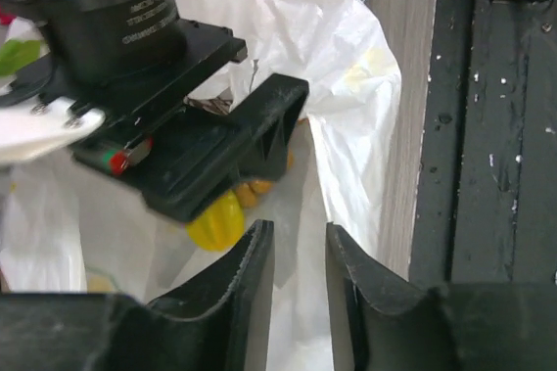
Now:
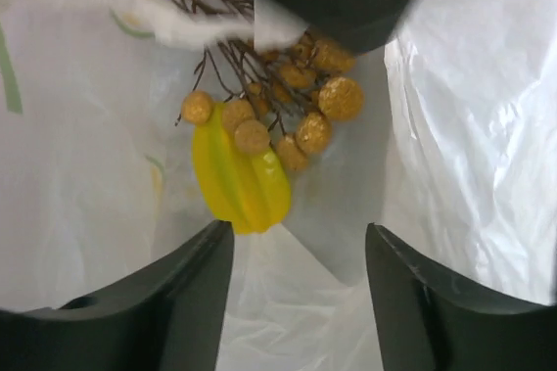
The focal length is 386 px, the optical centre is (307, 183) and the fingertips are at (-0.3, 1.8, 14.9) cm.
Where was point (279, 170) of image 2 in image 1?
[237, 206]
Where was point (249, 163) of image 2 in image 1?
[219, 203]
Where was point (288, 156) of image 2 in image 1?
[244, 195]
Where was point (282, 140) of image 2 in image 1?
[241, 186]
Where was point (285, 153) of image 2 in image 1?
[242, 193]
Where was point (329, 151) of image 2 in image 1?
[270, 195]
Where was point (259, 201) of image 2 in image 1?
[223, 228]
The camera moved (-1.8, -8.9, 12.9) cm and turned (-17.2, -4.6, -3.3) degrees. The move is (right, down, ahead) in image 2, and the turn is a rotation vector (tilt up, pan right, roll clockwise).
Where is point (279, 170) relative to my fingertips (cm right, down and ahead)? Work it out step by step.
In image 1: (237, 206)
Lens distortion: small
With the camera's turn undone = (237, 206) rotated by (17.2, 4.6, 3.3) degrees = (269, 85)
Parallax in y = 85 - 170 = -85 px
Pixels from centre = 85 - 183 = -98 px
Depth = (focal length * move down - pixels from centre * move ahead) / parallax = (386 * (-8.9) - (-98) * 12.9) / (-85) = (-3435.4 - (-1264.2)) / (-85) = -2171.2 / (-85) = 25.5 cm
Right of the camera = (x - centre x) * depth / focal length = (279 - 307) * 25.5 / 386 = -1.8 cm
Down from the camera = (y - centre y) * depth / focal length = (170 - 183) * 25.5 / 386 = -0.9 cm
Offset = (right, down, depth) - fingertips = (-1.8, -0.9, 25.5) - (-0.3, 1.8, 14.9) = (-1.5, -2.7, 10.6) cm
Between the fingers? no
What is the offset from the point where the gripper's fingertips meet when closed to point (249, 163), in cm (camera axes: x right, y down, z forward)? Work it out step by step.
In image 1: (219, 203)
Lens distortion: small
With the camera's turn undone = (219, 203) rotated by (17.2, 4.6, 3.3) degrees = (251, 81)
Parallax in y = 81 - 163 = -82 px
Pixels from centre = 81 - 183 = -102 px
Depth = (focal length * move down - pixels from centre * move ahead) / parallax = (386 * (-8.9) - (-102) * 12.9) / (-82) = (-3435.4 - (-1315.8)) / (-82) = -2119.6 / (-82) = 25.8 cm
Right of the camera = (x - centre x) * depth / focal length = (249 - 307) * 25.8 / 386 = -3.9 cm
Down from the camera = (y - centre y) * depth / focal length = (163 - 183) * 25.8 / 386 = -1.3 cm
Offset = (right, down, depth) - fingertips = (-3.9, -1.3, 25.8) - (-0.3, 1.8, 14.9) = (-3.6, -3.1, 10.9) cm
Between the fingers? no
